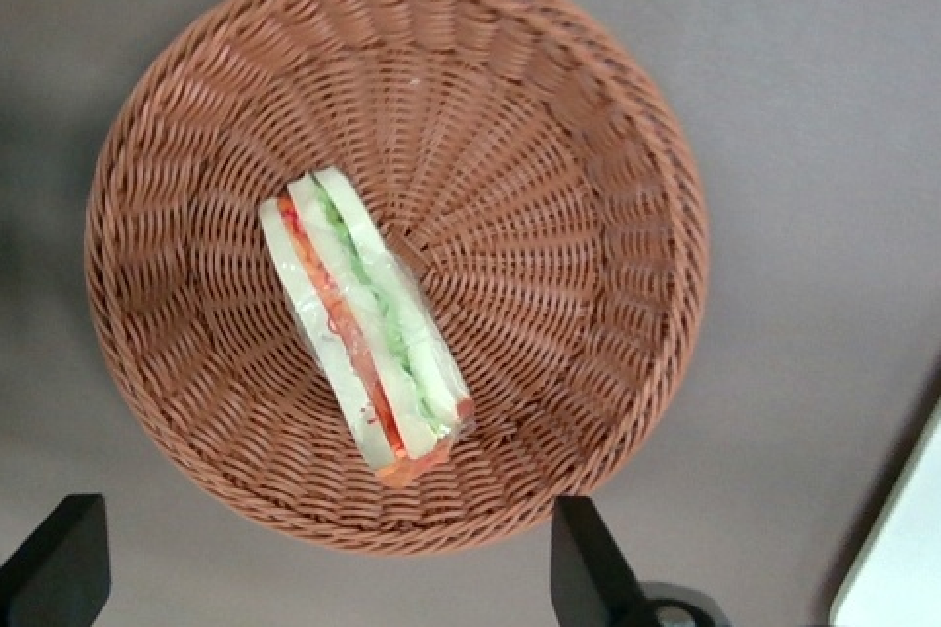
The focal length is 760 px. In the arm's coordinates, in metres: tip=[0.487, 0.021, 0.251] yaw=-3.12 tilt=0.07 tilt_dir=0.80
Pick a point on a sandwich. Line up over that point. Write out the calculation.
Sandwich: pixel (362, 323)
Where the gripper would land: (382, 298)
Offset right in the picture ≈ -0.009 m
Offset up in the picture ≈ -0.010 m
Picture right, in the arm's axes = (cos(yaw), sin(yaw)) = (cos(-3.12), sin(-3.12)) = (-1.000, -0.022)
Picture up, in the arm's axes = (-sin(yaw), cos(yaw)) = (0.022, -1.000)
Move = offset right × picture right + offset up × picture up = -0.009 × (-1.000, -0.022) + (-0.010) × (0.022, -1.000) = (0.009, 0.010) m
Goal = tip + move = (0.487, 0.021) + (0.009, 0.010) = (0.496, 0.031) m
Length of the move = √(0.009² + 0.010²) = 0.013 m
Already lined up (within 0.02 m)? 0.013 < 0.02, so yes
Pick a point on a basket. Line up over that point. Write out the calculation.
Basket: pixel (543, 135)
Where the gripper would land: (382, 298)
Offset right in the picture ≈ 0.077 m
Offset up in the picture ≈ 0.066 m
Picture right, in the arm's axes = (cos(yaw), sin(yaw)) = (cos(-3.12), sin(-3.12)) = (-1.000, -0.022)
Picture up, in the arm's axes = (-sin(yaw), cos(yaw)) = (0.022, -1.000)
Move = offset right × picture right + offset up × picture up = 0.077 × (-1.000, -0.022) + 0.066 × (0.022, -1.000) = (-0.076, -0.068) m
Goal = tip + move = (0.487, 0.021) + (-0.076, -0.068) = (0.411, -0.047) m
Length of the move = √((-0.076)² + (-0.068)²) = 0.102 m
Already lined up (within 0.02 m)? 0.102 ≥ 0.02, so no
